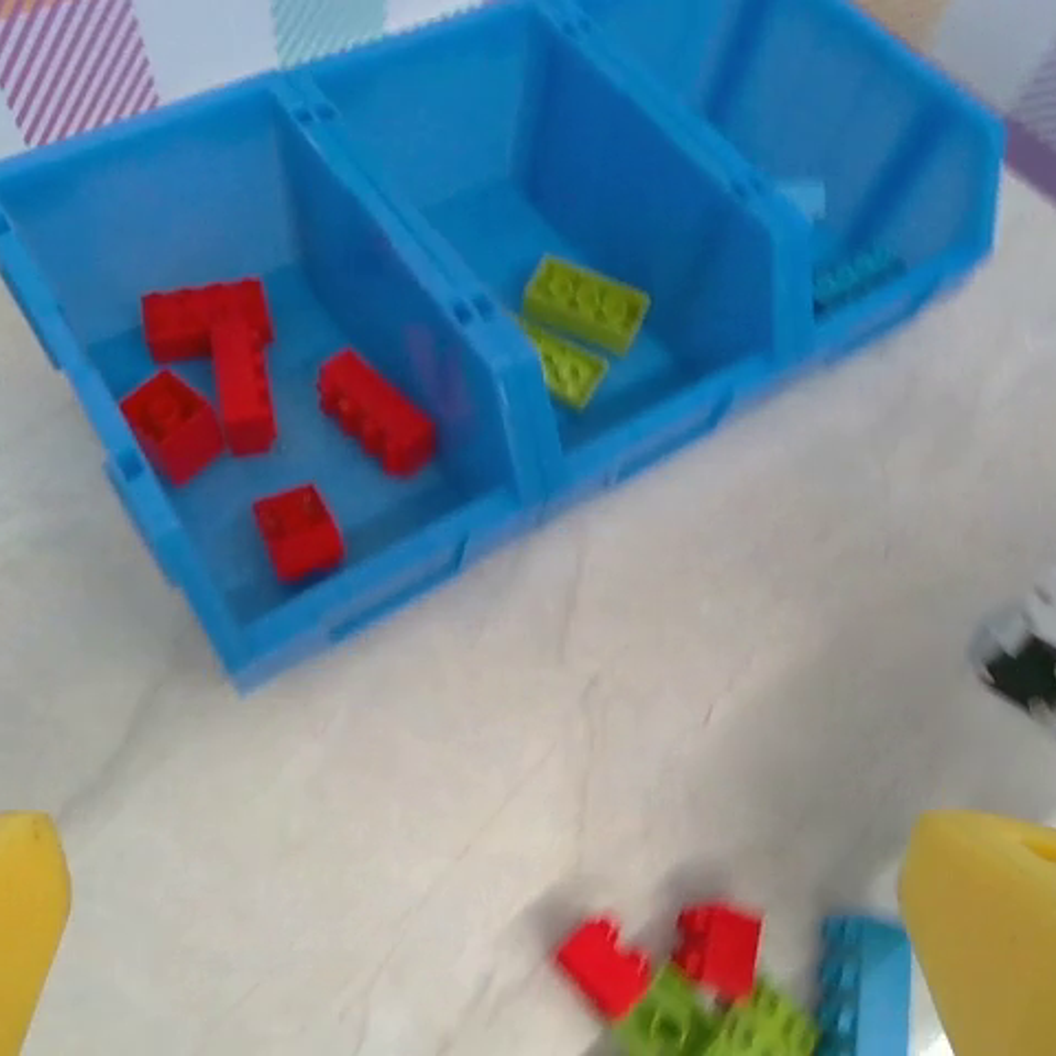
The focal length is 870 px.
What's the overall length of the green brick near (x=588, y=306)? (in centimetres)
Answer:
6.6 centimetres.
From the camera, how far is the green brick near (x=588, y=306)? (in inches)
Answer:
18.6 inches.
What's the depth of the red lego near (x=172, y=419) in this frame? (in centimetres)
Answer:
39.5 centimetres.
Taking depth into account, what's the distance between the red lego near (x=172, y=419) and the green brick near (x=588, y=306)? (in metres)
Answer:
0.226 metres.
